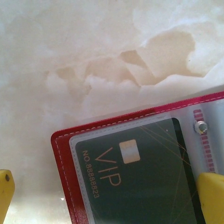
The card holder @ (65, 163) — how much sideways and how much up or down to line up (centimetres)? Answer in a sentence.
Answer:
For the TCP to aim directly at the card holder @ (65, 163), the required in-plane correction is 2.0 centimetres left and 0.8 centimetres up.
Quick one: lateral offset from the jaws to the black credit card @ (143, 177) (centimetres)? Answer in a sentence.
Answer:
To line the gripper up with the black credit card @ (143, 177), it needs to move 2.0 centimetres right.
